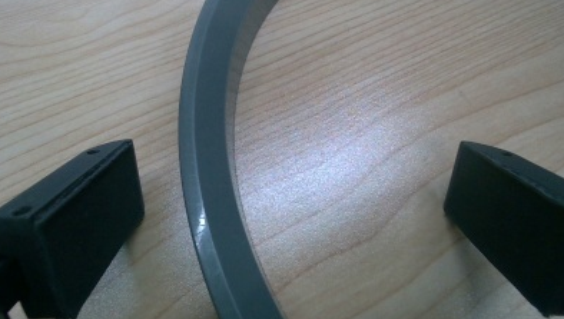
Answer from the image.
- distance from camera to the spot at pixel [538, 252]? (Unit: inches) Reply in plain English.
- The distance from the camera to the spot at pixel [538, 252] is 2.4 in.
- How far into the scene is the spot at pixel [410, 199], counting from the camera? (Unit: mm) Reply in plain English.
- The distance between the lens and the spot at pixel [410, 199] is 98 mm.
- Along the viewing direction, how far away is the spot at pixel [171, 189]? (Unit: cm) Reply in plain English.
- The camera sees the spot at pixel [171, 189] at a depth of 9.6 cm.
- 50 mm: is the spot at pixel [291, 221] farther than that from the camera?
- Yes
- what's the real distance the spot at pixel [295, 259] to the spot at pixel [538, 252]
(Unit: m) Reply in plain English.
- Measured point to point, the spot at pixel [295, 259] and the spot at pixel [538, 252] are 0.055 m apart.
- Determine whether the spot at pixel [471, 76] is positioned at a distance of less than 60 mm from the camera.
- No
